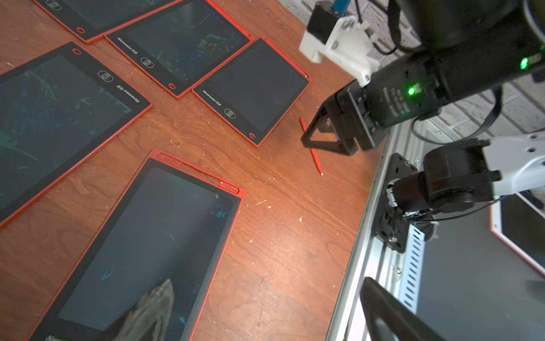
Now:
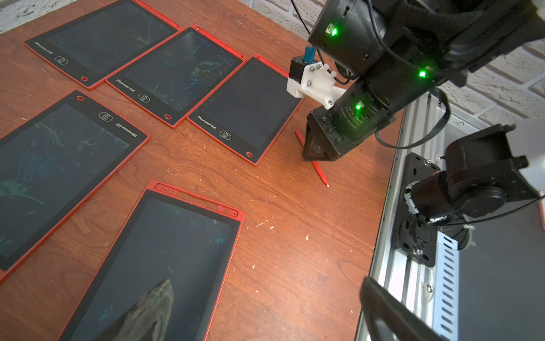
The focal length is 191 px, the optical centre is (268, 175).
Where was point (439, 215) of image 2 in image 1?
[413, 210]
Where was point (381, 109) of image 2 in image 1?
moved
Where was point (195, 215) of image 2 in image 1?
[197, 188]
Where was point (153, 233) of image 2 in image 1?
[155, 201]
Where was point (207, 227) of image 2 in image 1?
[208, 200]
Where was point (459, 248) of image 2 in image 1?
[425, 239]
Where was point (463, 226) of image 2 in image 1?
[430, 222]
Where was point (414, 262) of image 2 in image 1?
[388, 248]
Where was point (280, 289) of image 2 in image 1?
[273, 262]
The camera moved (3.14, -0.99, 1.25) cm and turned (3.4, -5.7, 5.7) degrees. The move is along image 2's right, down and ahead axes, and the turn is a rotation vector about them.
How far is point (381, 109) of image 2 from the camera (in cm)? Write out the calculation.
Same point in image 1: it moved, so can't triangulate
Estimated depth: about 20.0 cm
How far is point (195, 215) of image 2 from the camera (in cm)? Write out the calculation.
Same point in image 1: (197, 188)
Lens distortion: small
Corrected for the turn = (197, 188) rotated by (-3.4, 5.7, -5.7) degrees = (220, 205)
Disparity in x = 220 - 195 = 25 px
Pixels from centre = 220 - 268 = -48 px
Depth = (focal length * move right - pixels from centre * move ahead) / disparity = (191 * 3.14 - (-48) * 1.25) / 25 = (599.74 - (-60)) / 25 = 659.74 / 25 = 26.4 cm
